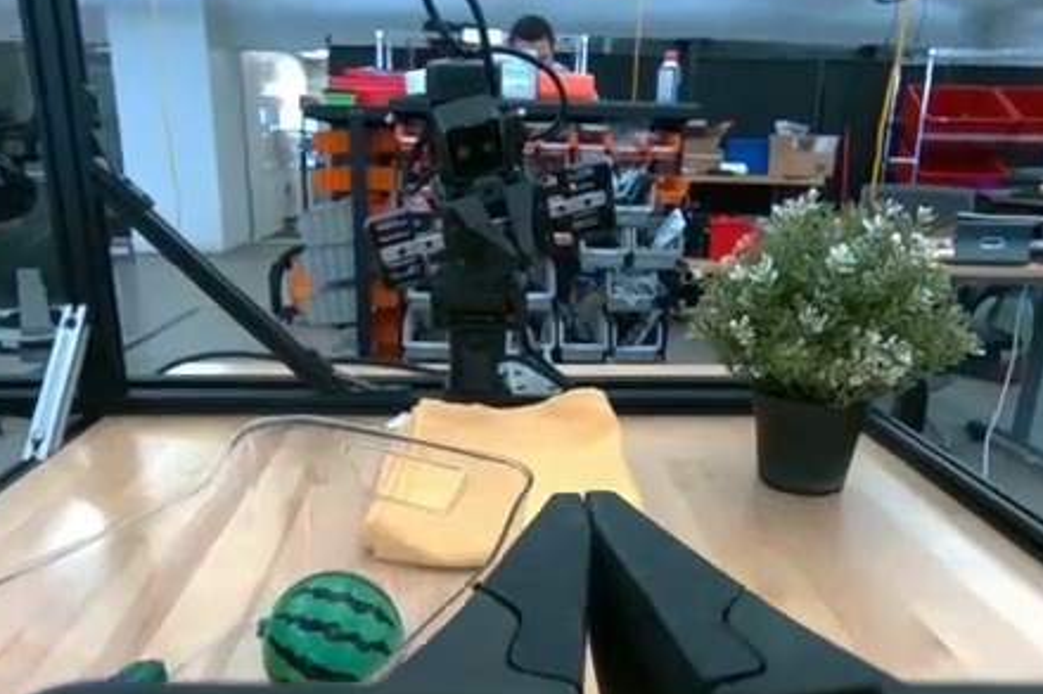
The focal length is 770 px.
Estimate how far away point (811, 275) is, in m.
0.51
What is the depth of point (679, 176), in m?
2.18
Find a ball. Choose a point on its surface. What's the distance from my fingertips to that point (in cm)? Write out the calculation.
Where the fingertips would meet: at (580, 522), depth ≈ 10.9 cm
Ball: at (330, 628), depth ≈ 32.7 cm
Ahead = object depth - fingertip depth = 32.7 - 10.9 = 21.8 cm
Right of the fingertips ≈ -8.5 cm
Down from the fingertips ≈ 8.3 cm
Straight-line distance = sqrt(ahead^2 + right^2 + down^2) = sqrt(21.8^2 + (-8.5)^2 + 8.3^2) = 24.8 cm
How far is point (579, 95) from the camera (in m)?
2.08
